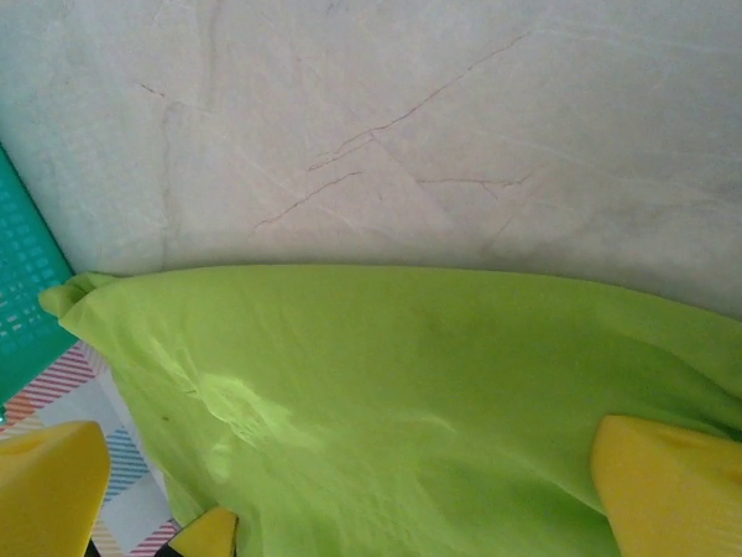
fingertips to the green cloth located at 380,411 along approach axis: 4.4 cm
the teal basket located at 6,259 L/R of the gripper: Left
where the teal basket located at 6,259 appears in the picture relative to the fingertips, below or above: Above
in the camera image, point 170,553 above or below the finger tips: Below
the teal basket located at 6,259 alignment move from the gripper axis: Left 28.1 cm / down 10.3 cm
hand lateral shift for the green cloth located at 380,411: Right 1.0 cm
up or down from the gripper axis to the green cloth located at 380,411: Down
